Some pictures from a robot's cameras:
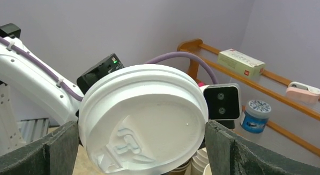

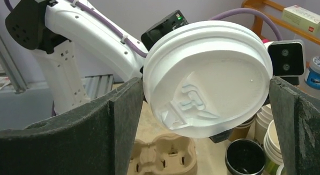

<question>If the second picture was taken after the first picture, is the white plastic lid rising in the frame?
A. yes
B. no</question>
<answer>A</answer>
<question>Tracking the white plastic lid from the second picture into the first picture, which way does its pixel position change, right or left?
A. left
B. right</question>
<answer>A</answer>
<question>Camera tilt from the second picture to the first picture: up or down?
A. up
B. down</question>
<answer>A</answer>
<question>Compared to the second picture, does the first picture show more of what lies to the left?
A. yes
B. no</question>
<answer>B</answer>
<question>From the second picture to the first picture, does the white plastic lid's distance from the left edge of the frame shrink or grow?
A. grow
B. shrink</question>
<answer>B</answer>
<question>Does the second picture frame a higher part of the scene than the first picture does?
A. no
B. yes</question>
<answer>A</answer>
